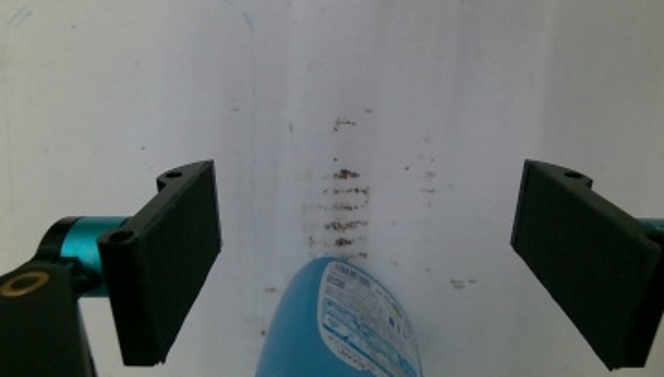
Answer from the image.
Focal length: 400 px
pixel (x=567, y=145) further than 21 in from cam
Nope
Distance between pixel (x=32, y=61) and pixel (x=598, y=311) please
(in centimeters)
34.8
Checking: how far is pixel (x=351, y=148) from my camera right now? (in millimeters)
264
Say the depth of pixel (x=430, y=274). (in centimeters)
26.9
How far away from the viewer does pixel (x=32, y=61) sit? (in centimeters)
27.6
